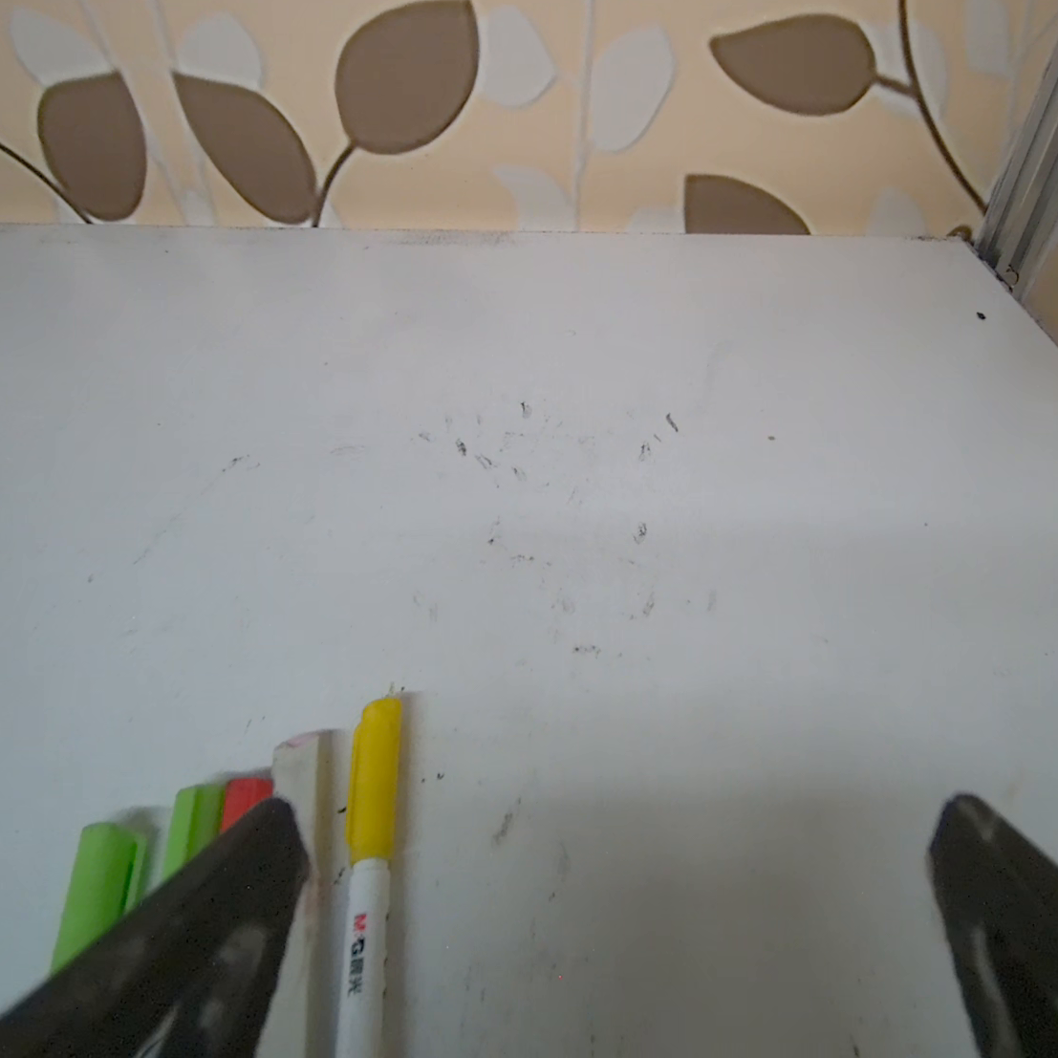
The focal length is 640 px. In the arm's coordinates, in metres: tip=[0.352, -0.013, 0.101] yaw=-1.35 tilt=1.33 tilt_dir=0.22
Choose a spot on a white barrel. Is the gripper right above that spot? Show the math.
White barrel: at (363, 945)
Where the gripper would land: (599, 1011)
Offset right in the picture ≈ -0.059 m
Offset up in the picture ≈ 0.011 m
Picture right, in the arm's axes = (cos(yaw), sin(yaw)) = (cos(-1.35), sin(-1.35)) = (0.219, -0.976)
Picture up, in the arm's axes = (-sin(yaw), cos(yaw)) = (0.976, 0.219)
Move = offset right * picture right + offset up * picture up = -0.059 * (0.219, -0.976) + 0.011 * (0.976, 0.219) = (-0.002, 0.060) m
Goal = tip + move = (0.352, -0.013) + (-0.002, 0.060) = (0.350, 0.047) m
Distance to move = sqrt((-0.002)^2 + 0.060^2) = 0.060 m
Lined up (within 0.02 m)? 0.060 >= 0.02, so no
